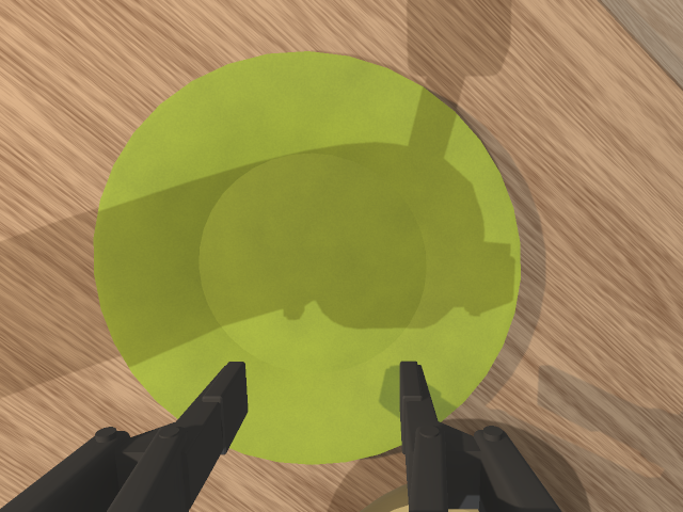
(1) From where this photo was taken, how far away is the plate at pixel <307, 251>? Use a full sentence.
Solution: The picture puts the plate at pixel <307, 251> at a depth of 9.1 inches.
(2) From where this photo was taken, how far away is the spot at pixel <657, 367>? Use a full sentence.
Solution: The picture puts the spot at pixel <657, 367> at a depth of 9.5 inches.
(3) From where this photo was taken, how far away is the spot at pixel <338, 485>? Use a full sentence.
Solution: The picture puts the spot at pixel <338, 485> at a depth of 10.3 inches.
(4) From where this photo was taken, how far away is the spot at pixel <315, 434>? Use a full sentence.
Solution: The picture puts the spot at pixel <315, 434> at a depth of 9.5 inches.
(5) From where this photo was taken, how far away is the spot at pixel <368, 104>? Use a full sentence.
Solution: The picture puts the spot at pixel <368, 104> at a depth of 8.2 inches.
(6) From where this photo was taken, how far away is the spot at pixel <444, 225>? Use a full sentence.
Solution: The picture puts the spot at pixel <444, 225> at a depth of 8.7 inches.
